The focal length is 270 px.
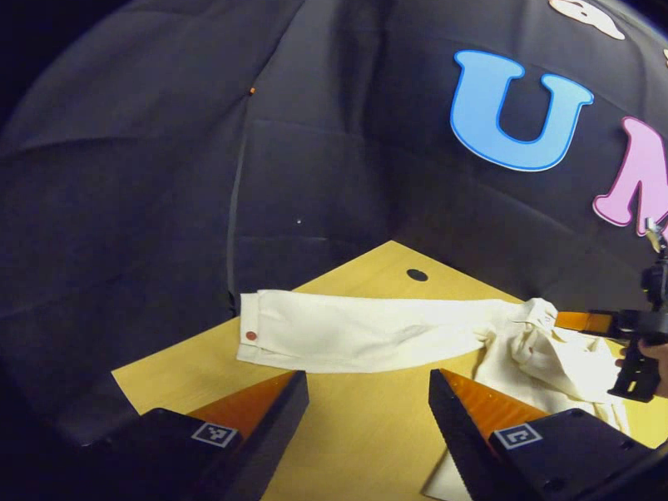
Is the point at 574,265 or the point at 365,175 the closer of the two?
the point at 574,265

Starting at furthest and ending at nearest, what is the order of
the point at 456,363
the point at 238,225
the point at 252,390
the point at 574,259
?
the point at 238,225 → the point at 574,259 → the point at 456,363 → the point at 252,390

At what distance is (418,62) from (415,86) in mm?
80

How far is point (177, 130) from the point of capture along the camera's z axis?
1.512 feet

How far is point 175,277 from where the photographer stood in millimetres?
615

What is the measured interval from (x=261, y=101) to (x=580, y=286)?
969mm

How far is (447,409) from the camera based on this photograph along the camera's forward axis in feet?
0.322

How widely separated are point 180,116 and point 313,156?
1.244 ft

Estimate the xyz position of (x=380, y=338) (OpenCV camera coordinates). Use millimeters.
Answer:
(69, 155, 388)

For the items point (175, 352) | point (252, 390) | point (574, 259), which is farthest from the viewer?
point (574, 259)

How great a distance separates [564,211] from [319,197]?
0.651m

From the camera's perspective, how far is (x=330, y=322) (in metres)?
0.394

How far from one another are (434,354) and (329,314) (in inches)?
7.17

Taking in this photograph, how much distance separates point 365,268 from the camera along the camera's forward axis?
59.2 cm

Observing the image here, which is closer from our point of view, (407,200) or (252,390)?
(252,390)

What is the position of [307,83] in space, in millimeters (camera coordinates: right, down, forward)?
(-89, -499, 575)

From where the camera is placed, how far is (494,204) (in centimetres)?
52.9

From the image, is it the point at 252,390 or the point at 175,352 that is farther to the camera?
the point at 175,352

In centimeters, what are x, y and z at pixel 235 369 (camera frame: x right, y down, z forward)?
(-13.1, 16.8, 29.2)

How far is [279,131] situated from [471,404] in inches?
28.14

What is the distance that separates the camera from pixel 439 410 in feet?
0.353

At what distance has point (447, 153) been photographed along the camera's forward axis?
544 millimetres

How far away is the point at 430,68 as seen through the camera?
0.460 meters
